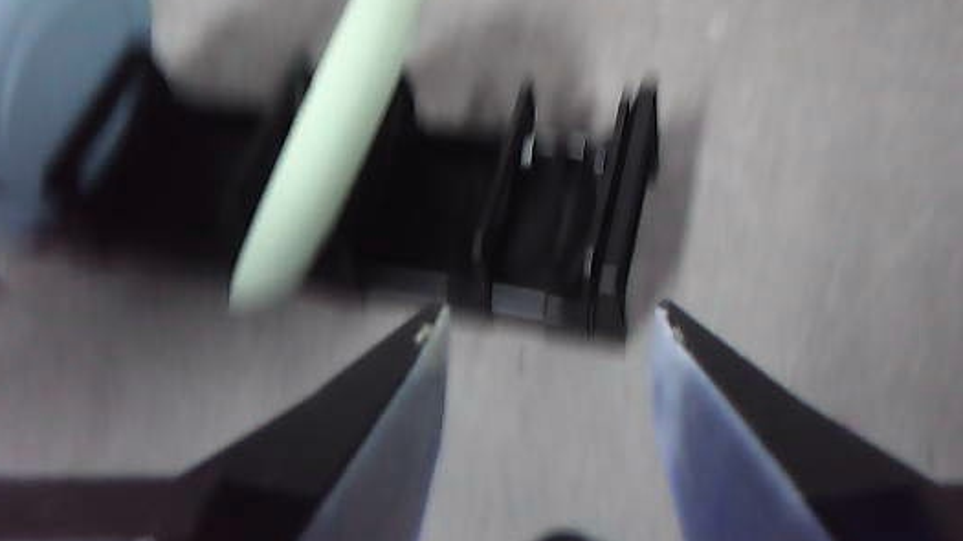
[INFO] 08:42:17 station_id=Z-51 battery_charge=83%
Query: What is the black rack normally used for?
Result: It is normally used for holding dishes upright, often while they dry.
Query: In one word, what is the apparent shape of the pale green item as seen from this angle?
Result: Elongated
Query: State whether the green plate at pixel 329,154 appears left or right of the gripper. Return JSON.
Result: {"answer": "left"}
Query: What forward distance along the gripper's axis separates the fingertips from the green plate at pixel 329,154 in cm? Return JSON.
Result: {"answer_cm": 18.4}
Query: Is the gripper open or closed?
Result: The gripper is open.
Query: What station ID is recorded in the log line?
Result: Station Z-51
